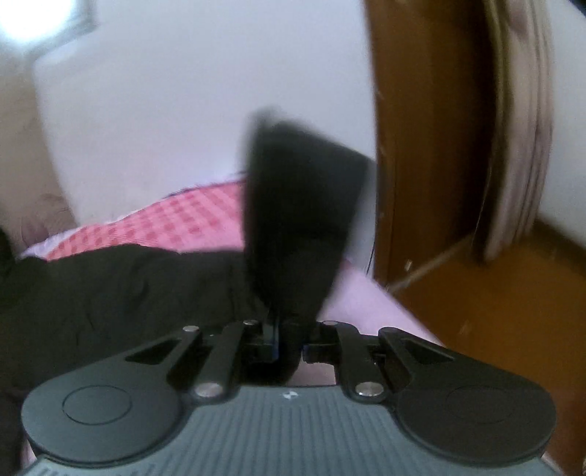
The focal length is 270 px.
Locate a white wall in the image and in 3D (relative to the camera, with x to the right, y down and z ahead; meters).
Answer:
(182,109), at (-0.171, -0.221, 0.380)

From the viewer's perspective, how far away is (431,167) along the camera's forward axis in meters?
0.659

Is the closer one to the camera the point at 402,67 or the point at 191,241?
the point at 191,241

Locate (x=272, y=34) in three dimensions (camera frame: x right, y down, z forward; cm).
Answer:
(-2.9, -36.4, 36.9)

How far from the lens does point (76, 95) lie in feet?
0.925

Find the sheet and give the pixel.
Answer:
(175, 223)

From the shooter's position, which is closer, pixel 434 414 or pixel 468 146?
pixel 434 414

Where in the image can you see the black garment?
(296, 219)

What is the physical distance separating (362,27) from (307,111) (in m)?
0.230

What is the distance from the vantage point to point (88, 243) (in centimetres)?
35.8

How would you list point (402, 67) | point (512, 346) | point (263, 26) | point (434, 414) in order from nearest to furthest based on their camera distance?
1. point (434, 414)
2. point (263, 26)
3. point (402, 67)
4. point (512, 346)

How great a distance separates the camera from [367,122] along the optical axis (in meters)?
0.526

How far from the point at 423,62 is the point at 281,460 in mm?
741

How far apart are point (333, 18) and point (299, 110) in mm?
210

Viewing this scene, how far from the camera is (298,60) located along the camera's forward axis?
1.348 feet

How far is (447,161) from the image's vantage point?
2.210 feet

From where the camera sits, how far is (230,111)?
1.355ft

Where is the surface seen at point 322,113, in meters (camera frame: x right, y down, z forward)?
(0.063, -0.255, 0.480)

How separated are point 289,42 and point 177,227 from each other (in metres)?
0.368

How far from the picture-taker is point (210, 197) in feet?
1.289
